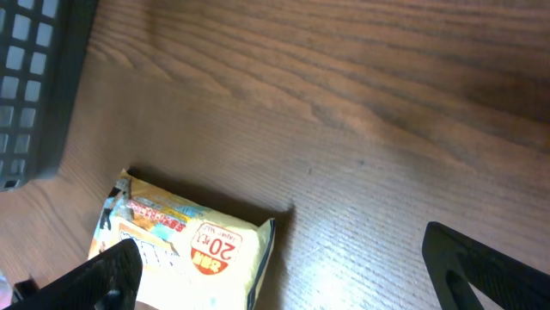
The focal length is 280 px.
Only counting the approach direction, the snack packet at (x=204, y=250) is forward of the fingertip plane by 84 millimeters.
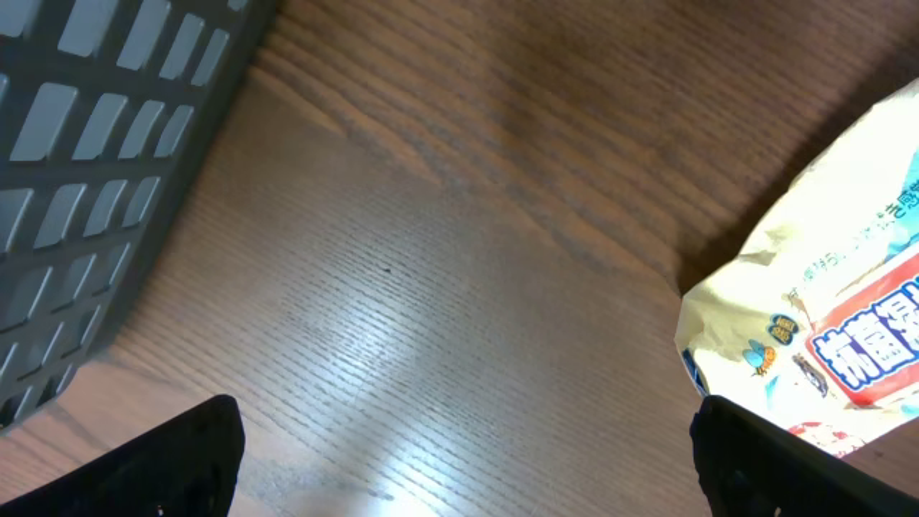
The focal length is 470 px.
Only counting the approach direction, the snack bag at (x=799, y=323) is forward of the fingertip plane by 117 millimeters.
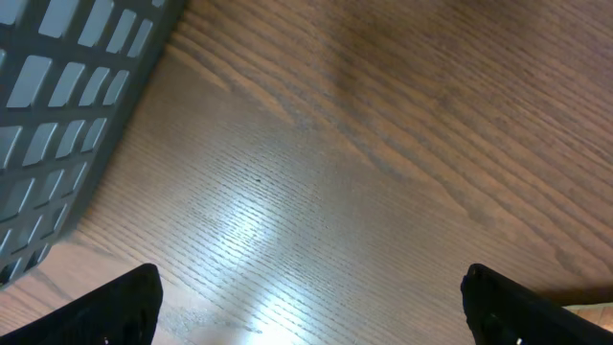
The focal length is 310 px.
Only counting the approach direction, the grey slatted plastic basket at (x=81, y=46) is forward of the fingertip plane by 95 millimeters.
